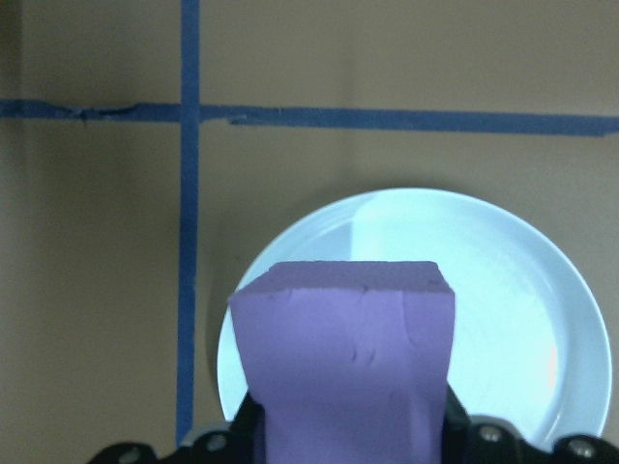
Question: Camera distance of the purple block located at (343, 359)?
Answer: The camera depth at the purple block located at (343, 359) is 4.7 in.

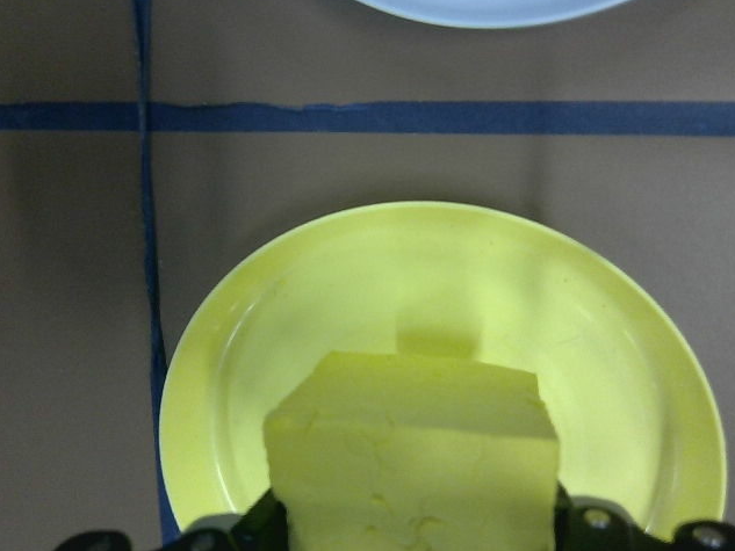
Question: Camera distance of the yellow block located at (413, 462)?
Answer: The camera depth at the yellow block located at (413, 462) is 4.6 in.

